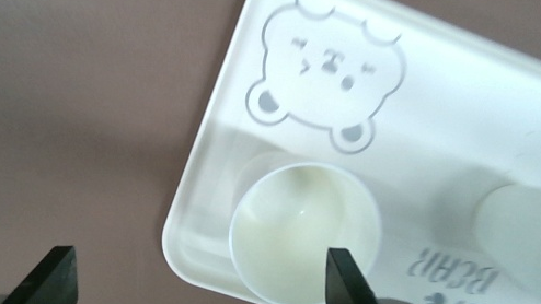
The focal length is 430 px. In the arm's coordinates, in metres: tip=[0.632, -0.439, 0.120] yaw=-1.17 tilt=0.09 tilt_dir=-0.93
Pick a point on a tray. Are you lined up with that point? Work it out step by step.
Tray: pixel (457, 117)
Where the gripper would land: (197, 190)
Gap right in the picture ≈ 0.184 m
Gap up in the picture ≈ 0.045 m
Picture right, in the arm's axes = (cos(yaw), sin(yaw)) = (cos(-1.17), sin(-1.17)) = (0.390, -0.921)
Picture up, in the arm's axes = (-sin(yaw), cos(yaw)) = (0.921, 0.390)
Move = gap right × picture right + gap up × picture up = 0.184 × (0.390, -0.921) + 0.045 × (0.921, 0.390) = (0.113, -0.152) m
Goal = tip + move = (0.632, -0.439) + (0.113, -0.152) = (0.745, -0.591) m
Length of the move = √(0.113² + (-0.152)²) = 0.189 m
Lined up (within 0.02 m)? 0.189 ≥ 0.02, so no
